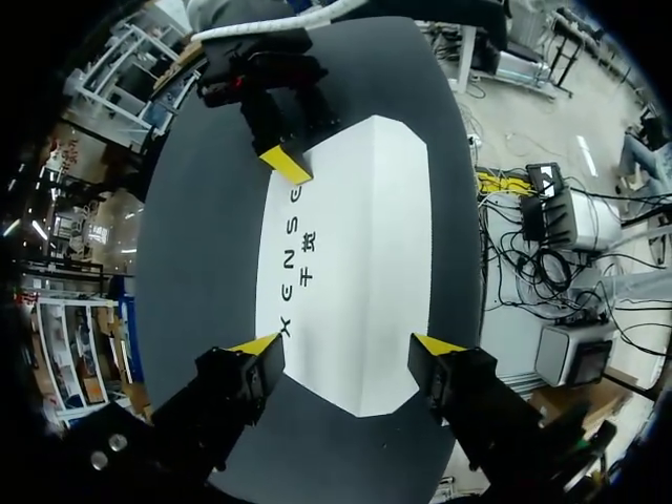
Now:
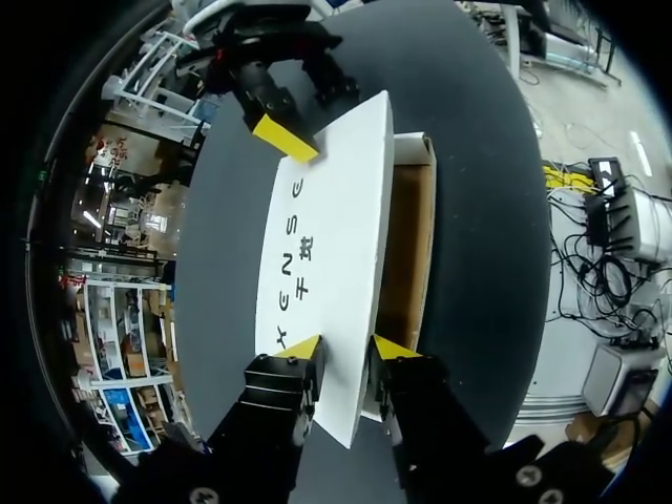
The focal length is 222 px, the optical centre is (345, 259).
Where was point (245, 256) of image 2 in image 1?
[217, 263]
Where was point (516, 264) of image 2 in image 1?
[456, 256]
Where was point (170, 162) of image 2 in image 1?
[115, 168]
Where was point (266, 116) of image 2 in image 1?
[279, 145]
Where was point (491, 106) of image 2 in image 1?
[440, 136]
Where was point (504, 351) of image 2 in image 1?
[455, 320]
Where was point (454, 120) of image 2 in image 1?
hidden
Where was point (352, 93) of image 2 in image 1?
[335, 126]
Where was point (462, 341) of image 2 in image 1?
hidden
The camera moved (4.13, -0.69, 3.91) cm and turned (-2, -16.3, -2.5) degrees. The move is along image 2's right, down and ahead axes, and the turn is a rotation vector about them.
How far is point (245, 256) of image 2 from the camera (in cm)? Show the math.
Same point in image 1: (217, 263)
Lens distortion: too large to triangulate
Depth ≈ 28.6 cm
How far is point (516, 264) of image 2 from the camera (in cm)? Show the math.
Same point in image 1: (456, 256)
Lens distortion: too large to triangulate
Depth ≈ 12.5 cm
